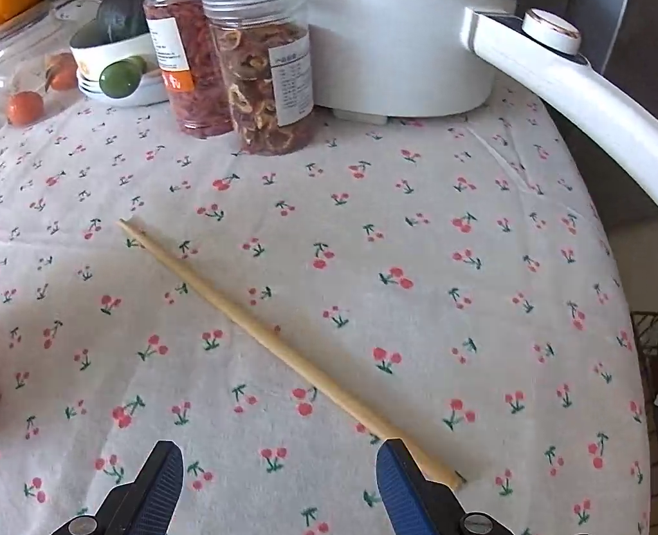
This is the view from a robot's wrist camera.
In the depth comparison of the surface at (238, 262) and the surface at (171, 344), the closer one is the surface at (171, 344).
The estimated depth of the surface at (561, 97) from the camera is 18.1 centimeters.
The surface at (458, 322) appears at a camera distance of 19.2 centimeters.
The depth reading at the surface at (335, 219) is 23.0 centimeters.
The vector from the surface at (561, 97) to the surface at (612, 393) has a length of 16.1 centimeters.
